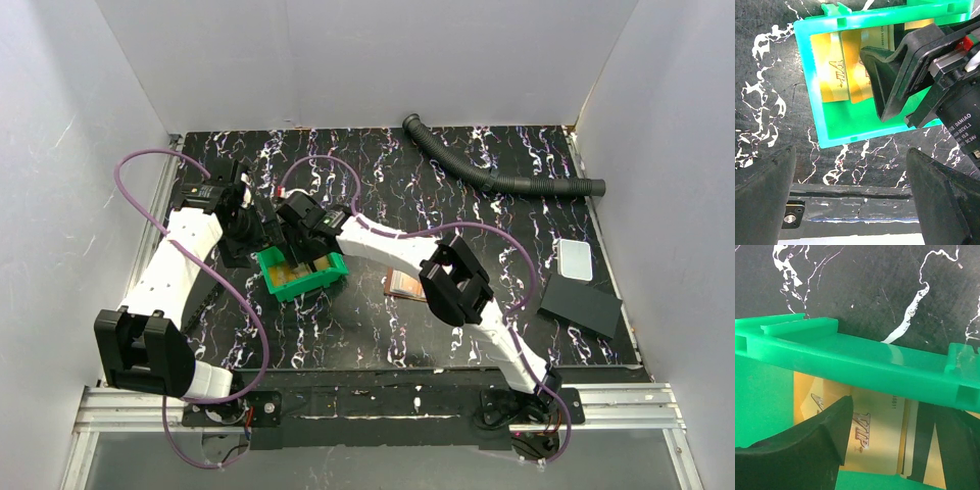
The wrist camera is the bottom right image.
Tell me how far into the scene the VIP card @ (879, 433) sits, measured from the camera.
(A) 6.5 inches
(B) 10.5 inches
(A)
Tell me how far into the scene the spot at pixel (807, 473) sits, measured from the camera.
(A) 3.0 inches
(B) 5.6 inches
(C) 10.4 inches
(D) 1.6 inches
(A)
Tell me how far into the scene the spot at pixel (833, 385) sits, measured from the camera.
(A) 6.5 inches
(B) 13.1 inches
(A)
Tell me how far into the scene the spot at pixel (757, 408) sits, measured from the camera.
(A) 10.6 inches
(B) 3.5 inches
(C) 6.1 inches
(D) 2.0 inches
(C)
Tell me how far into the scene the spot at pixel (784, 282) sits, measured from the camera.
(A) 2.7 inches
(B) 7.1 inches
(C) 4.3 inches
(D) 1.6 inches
(B)
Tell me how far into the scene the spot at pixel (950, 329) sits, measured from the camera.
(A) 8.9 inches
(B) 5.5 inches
(B)
